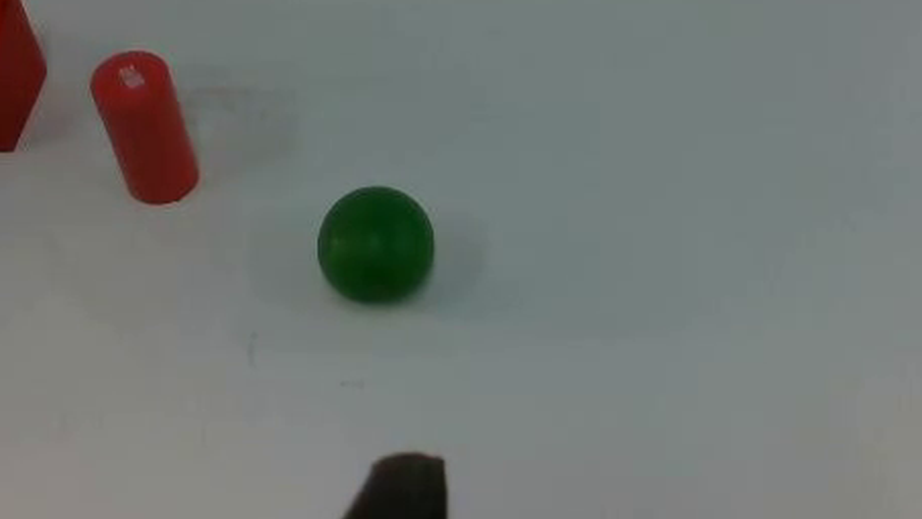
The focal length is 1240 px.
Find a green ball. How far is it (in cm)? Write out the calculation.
Pixel: (377, 237)
Edges: (318, 245), (432, 245)
Span in pixels = 432 − 318 = 114 px
Physical span ≈ 4.2 cm
Distance from the camera = focal length × physical span ÷ span in pixels = 1240 × 4.2 ÷ 114 = 45.7 cm
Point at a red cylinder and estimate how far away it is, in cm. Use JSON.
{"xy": [133, 94], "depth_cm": 46.1}
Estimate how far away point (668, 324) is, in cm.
46.6
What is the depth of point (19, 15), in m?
0.52
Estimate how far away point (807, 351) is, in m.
0.46
